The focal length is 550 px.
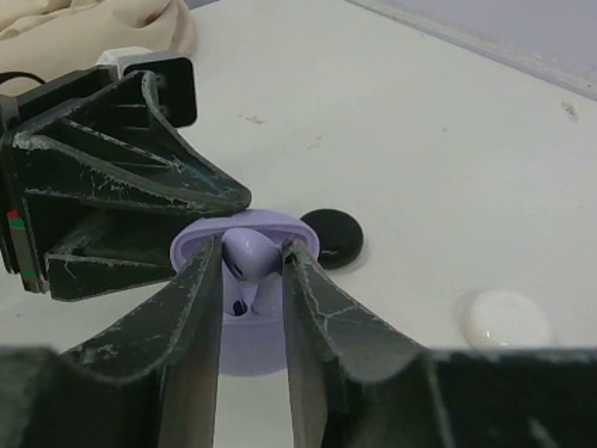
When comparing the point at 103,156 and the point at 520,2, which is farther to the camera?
the point at 520,2

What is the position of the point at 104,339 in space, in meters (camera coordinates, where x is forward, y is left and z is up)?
(0.080, 0.029, -0.017)

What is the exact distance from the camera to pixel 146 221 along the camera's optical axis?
0.657 feet

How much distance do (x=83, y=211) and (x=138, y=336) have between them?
0.139 meters

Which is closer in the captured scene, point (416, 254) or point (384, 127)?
point (416, 254)

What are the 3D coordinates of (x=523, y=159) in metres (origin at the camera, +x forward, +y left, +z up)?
(0.469, -0.187, 0.055)

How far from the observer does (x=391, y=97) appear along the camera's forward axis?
0.539m

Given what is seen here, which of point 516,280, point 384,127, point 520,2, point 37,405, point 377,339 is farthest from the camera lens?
point 520,2

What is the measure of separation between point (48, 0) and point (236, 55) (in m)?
0.212

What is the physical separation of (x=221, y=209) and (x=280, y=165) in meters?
0.287

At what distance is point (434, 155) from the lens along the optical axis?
47.1 cm

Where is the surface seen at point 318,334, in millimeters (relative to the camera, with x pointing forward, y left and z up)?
(84, -3, -17)

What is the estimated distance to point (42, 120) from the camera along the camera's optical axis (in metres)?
0.189

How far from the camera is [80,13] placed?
47.2 cm

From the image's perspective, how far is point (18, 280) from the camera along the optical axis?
0.364 meters

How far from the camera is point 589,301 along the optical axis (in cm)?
36.1

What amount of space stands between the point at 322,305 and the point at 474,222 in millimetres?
339

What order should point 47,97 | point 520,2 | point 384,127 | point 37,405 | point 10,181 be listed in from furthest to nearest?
point 520,2 > point 384,127 > point 47,97 > point 10,181 > point 37,405

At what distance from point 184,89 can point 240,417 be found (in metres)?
0.183

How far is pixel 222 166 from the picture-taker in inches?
17.97

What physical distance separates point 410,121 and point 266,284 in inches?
15.27

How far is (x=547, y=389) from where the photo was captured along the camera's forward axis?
0.115 feet

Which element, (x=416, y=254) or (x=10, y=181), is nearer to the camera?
(x=10, y=181)
